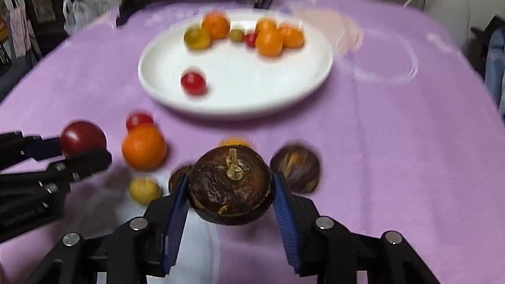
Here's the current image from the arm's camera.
### 9 cm: is the dark brown mangosteen wider than that?
No.

### If I'm looking through this camera, how far away is the dark brown mangosteen?
10.6 cm.

